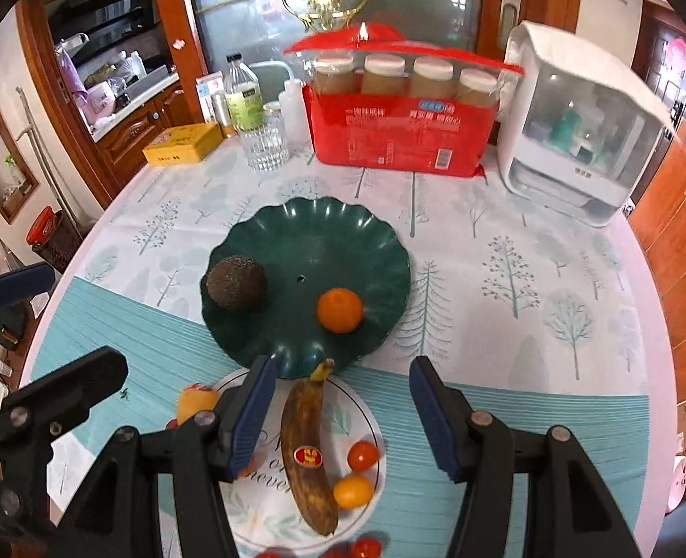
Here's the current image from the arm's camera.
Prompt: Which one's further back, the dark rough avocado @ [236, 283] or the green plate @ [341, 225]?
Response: The green plate is deeper.

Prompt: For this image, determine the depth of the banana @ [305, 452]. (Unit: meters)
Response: I'd say 0.206 meters.

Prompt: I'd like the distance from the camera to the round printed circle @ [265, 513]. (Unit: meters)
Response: Approximately 0.196 meters.

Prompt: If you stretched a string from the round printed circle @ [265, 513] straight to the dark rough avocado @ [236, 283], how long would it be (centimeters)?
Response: They're about 23.1 centimeters apart.

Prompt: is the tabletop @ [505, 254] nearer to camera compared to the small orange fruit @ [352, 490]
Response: Nope

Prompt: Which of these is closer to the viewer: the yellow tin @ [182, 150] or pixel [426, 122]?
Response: I'd say pixel [426, 122].

